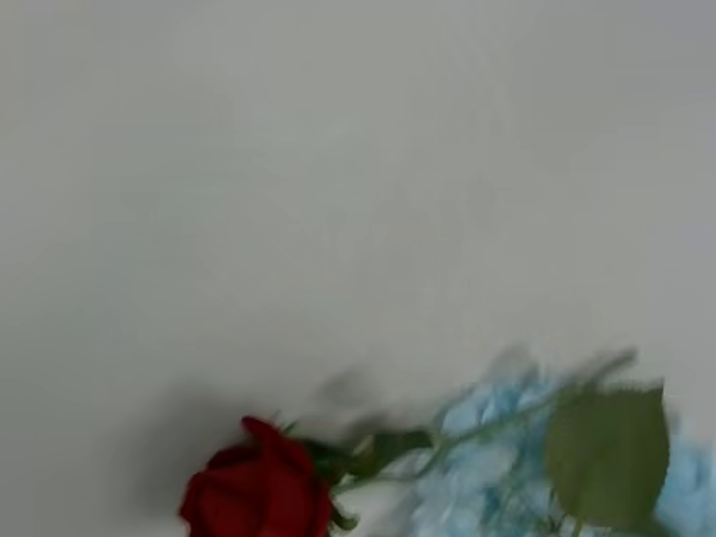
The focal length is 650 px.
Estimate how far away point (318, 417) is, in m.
0.350
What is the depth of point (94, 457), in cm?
30.2
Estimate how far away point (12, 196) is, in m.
0.231
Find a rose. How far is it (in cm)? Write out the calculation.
Position in the image: (257, 511)
Edge pixels: (189, 535), (324, 482)
Apparent span = √((324 − 189)² + (535 − 482)²) = 145 px
Real span ≈ 6.6 cm
Depth = focal length × real span / apparent span = 650 × 6.6 / 145 = 29.6 cm
